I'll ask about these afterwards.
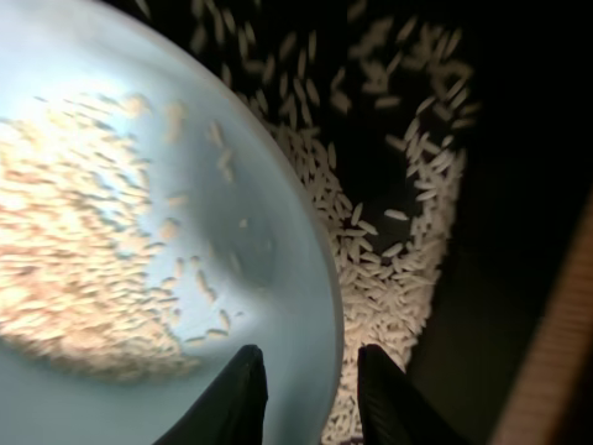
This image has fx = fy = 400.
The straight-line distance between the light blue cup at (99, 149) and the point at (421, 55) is 9.3 centimeters.
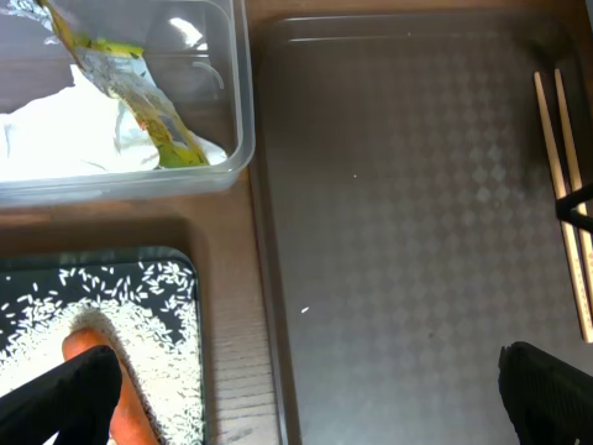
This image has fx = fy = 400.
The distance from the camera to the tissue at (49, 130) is 30.3 centimeters.
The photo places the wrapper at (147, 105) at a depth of 27.6 centimeters.
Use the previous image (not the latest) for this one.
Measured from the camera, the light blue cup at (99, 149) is 11.6 centimeters away.
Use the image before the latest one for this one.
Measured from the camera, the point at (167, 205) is 12.1 centimeters away.
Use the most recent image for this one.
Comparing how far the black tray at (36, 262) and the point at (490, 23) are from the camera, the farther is the point at (490, 23).
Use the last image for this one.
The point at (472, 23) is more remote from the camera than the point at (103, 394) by 26.4 centimeters.
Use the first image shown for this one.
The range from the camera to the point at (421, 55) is 10.4 centimeters.
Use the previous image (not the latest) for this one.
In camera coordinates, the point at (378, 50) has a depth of 10.5 centimeters.
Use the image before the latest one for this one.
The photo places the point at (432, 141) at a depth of 11.0 centimeters.
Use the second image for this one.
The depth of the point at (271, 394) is 30.5 centimeters.
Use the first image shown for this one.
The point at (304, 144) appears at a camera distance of 11.3 centimeters.
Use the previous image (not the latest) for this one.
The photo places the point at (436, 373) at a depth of 13.1 centimeters.
